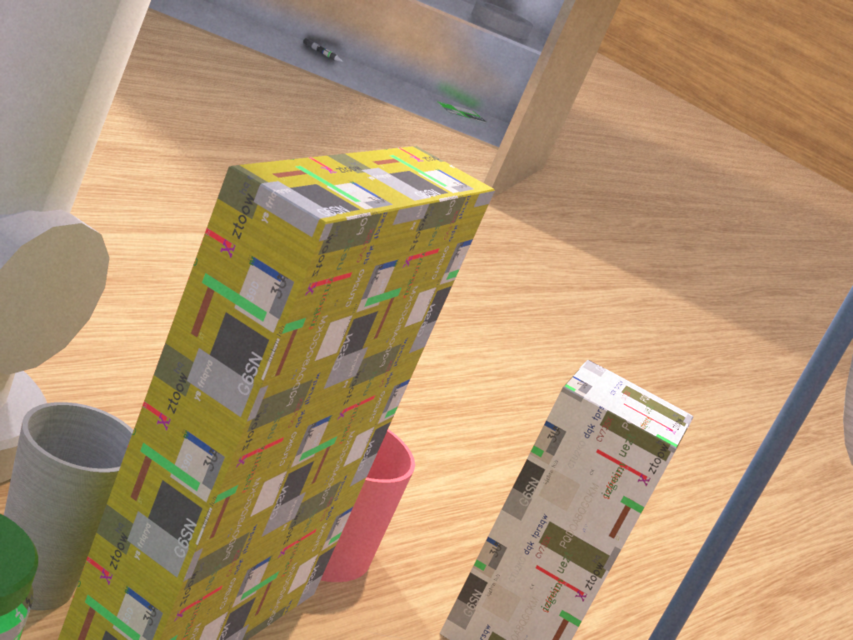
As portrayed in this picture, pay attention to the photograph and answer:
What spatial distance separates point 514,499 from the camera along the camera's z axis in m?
0.81

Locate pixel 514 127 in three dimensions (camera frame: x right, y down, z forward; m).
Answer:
(0.124, -0.272, 1.791)

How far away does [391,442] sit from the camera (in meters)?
0.89

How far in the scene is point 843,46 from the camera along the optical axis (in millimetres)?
3338

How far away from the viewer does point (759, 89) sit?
3493 mm

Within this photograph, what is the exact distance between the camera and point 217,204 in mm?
584

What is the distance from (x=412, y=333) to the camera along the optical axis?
731 millimetres

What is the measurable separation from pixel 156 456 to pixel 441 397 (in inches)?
22.69

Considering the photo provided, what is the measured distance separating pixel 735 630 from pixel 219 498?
1.800 ft

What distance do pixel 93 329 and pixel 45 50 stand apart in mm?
372

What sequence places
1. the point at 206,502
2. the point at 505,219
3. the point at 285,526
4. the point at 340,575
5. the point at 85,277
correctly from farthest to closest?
the point at 505,219 → the point at 340,575 → the point at 85,277 → the point at 285,526 → the point at 206,502

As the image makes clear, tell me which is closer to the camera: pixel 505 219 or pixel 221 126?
pixel 221 126

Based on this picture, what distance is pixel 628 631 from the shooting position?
946mm

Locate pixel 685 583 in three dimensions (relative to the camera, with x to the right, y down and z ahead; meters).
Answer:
(0.164, 0.166, 0.800)

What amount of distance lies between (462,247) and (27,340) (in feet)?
0.89

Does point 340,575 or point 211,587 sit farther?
point 340,575

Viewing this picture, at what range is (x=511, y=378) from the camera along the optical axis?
1290mm
